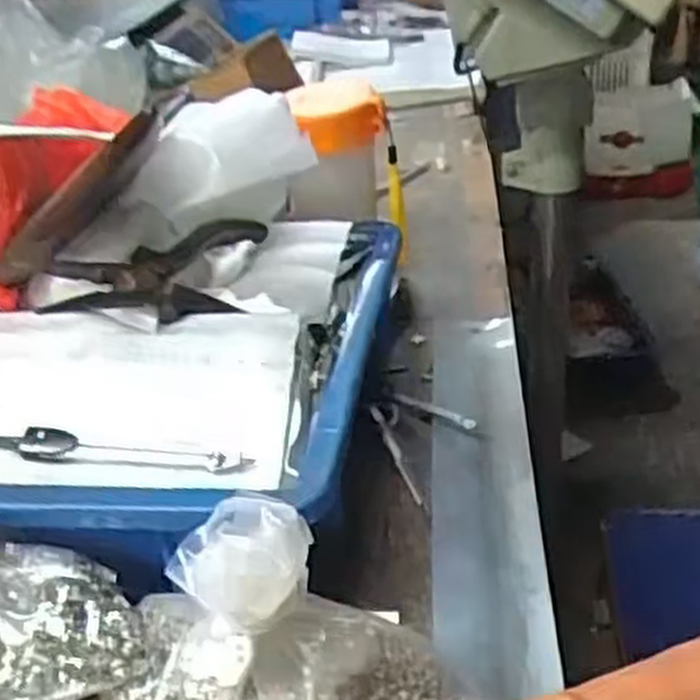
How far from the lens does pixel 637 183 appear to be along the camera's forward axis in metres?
2.500

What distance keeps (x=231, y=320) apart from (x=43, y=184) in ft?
0.424

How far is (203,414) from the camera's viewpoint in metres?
0.410

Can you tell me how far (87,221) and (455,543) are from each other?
0.243 meters

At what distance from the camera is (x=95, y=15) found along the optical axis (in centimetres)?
161.4

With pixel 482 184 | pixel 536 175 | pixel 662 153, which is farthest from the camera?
pixel 662 153

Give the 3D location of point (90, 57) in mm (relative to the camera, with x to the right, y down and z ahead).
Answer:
(-231, -261, 840)

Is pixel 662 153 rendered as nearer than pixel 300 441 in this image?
No

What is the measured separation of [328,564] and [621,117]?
2.202m

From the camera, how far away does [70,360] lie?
439mm

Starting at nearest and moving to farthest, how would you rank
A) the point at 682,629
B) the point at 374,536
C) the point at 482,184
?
the point at 374,536, the point at 482,184, the point at 682,629

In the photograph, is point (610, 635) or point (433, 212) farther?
point (610, 635)

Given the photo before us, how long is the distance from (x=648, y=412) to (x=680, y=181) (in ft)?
3.740

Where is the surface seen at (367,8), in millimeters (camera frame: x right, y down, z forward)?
(33, -622, 1699)

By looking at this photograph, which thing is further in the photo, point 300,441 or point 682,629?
point 682,629

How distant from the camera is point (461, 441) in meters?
0.508

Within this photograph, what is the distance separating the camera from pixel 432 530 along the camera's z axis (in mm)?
457

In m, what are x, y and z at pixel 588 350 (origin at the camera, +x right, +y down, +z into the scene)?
(0.447, 0.000, 1.722)

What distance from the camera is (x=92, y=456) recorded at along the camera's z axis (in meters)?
0.403

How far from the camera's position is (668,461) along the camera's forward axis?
151.1cm

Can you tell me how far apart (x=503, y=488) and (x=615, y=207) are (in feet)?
7.056

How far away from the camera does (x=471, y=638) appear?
1.293 feet

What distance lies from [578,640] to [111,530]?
34.91 inches
